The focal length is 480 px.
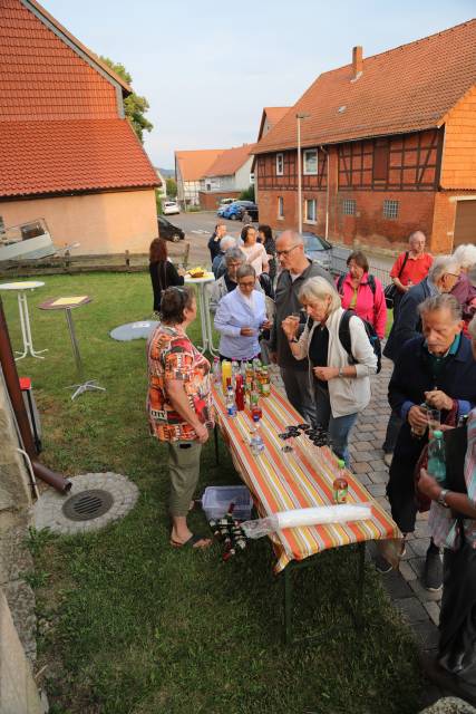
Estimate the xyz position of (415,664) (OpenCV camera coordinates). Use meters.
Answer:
(1.09, 1.88, 2.92)

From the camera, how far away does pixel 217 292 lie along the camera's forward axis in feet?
21.5

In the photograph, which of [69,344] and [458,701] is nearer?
[458,701]

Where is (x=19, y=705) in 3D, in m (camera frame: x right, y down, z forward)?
(-0.98, 1.56, 2.13)

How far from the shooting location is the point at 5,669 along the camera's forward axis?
201cm

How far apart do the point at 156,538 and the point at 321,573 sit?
4.67 feet

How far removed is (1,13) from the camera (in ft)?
57.7

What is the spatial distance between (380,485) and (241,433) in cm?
172

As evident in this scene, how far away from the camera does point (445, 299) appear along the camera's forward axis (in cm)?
303

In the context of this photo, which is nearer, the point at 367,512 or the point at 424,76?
the point at 367,512

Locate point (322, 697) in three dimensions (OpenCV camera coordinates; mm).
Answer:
(493, 1983, 2775)

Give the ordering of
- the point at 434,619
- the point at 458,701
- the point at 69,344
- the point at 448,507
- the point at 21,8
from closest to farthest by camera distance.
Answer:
1. the point at 458,701
2. the point at 448,507
3. the point at 434,619
4. the point at 69,344
5. the point at 21,8

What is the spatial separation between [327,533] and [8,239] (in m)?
17.8

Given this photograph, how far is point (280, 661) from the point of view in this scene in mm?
2994

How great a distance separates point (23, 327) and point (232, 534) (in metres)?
6.22

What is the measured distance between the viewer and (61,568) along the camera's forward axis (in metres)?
3.85

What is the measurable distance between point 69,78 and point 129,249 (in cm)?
697

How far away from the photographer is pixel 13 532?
173 inches

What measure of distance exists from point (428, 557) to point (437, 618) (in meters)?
0.43

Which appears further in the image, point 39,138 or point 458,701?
point 39,138

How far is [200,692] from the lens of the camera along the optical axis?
2.86m

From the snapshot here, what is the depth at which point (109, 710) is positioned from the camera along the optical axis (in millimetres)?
2771

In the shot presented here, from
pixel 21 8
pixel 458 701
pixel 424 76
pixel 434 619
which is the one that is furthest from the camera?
pixel 424 76
